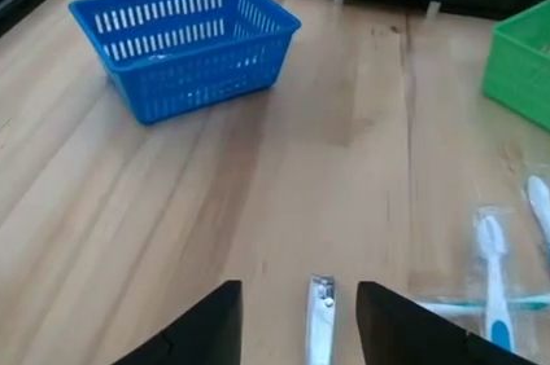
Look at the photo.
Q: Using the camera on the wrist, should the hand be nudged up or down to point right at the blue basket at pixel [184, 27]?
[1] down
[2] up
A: 2
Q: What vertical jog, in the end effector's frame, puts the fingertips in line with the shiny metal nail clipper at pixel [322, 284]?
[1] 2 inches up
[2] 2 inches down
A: 2
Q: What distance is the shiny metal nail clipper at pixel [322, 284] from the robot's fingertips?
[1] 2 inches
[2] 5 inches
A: 2
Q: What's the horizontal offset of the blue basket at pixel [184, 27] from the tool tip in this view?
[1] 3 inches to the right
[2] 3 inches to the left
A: 2
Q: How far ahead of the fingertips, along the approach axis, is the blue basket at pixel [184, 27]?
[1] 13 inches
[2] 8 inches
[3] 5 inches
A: 1
